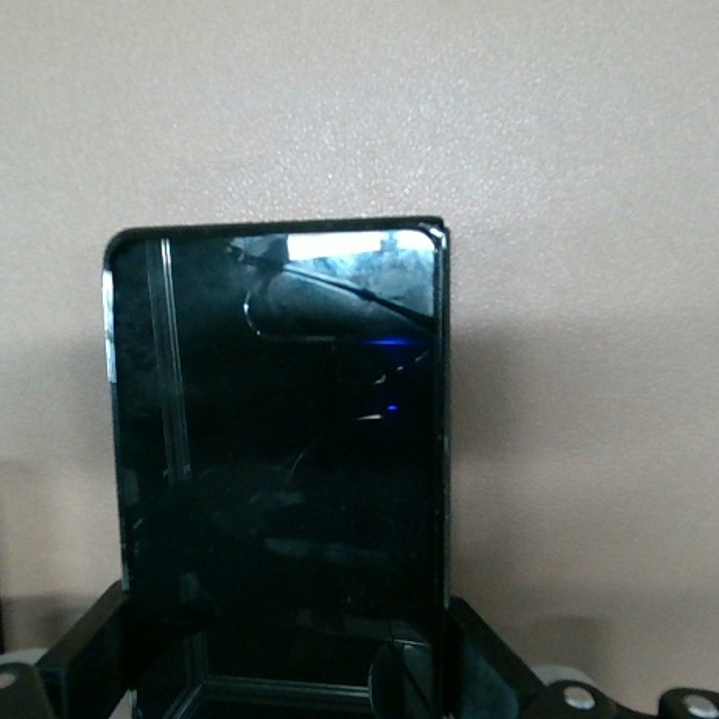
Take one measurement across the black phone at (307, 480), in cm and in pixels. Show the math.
Actual span ≈ 6.9 cm
Opposite edges: (119, 480), (445, 480)
Apparent span = 445 − 119 = 326 px
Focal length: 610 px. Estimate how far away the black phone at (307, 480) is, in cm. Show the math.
Depth = focal length × actual span ÷ apparent span = 610 × 6.9 ÷ 326 = 12.9 cm
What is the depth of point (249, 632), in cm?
13.0
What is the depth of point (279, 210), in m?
0.130
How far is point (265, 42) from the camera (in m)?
0.125
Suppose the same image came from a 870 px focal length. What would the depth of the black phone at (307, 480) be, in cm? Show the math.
Depth = focal length × actual span ÷ apparent span = 870 × 6.9 ÷ 326 = 18.4 cm
